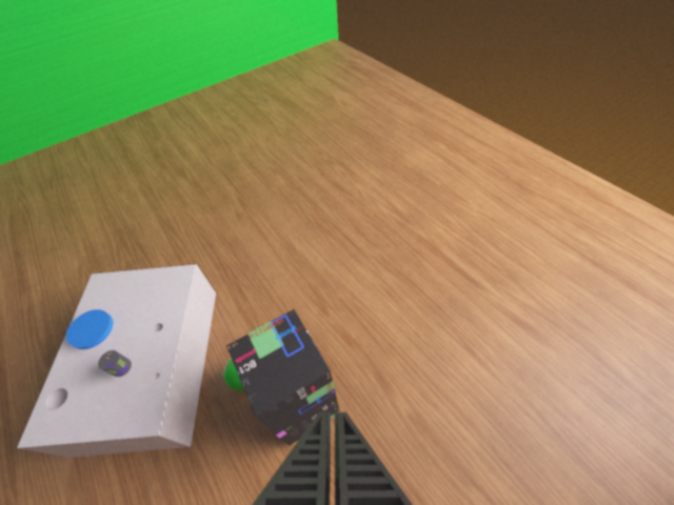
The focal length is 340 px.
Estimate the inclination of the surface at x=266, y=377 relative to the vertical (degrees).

90

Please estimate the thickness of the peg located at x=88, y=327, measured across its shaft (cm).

5

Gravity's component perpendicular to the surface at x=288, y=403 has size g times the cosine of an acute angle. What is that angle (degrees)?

89

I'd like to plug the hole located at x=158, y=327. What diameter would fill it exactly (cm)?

1

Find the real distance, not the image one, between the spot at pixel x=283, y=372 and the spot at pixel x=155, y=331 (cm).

21

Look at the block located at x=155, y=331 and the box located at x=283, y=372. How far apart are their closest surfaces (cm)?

8

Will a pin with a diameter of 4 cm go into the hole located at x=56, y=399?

no

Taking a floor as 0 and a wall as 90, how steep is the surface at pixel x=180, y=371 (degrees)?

90

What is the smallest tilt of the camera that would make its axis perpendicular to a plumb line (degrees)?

53

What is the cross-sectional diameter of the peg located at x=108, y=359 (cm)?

2

